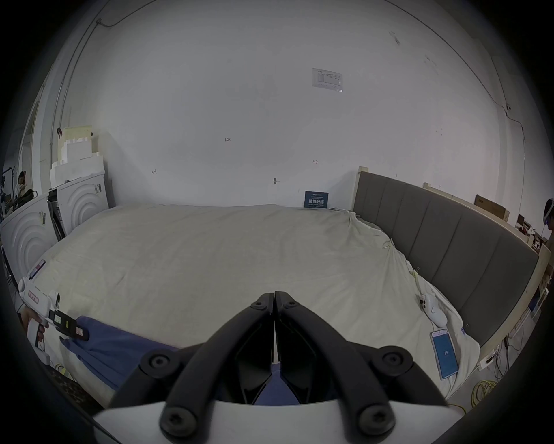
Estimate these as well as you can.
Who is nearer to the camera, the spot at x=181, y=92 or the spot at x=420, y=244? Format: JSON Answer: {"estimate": "spot at x=420, y=244"}
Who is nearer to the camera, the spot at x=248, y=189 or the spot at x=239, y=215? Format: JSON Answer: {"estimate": "spot at x=239, y=215"}
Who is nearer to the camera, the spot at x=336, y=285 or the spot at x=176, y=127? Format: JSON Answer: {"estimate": "spot at x=336, y=285"}
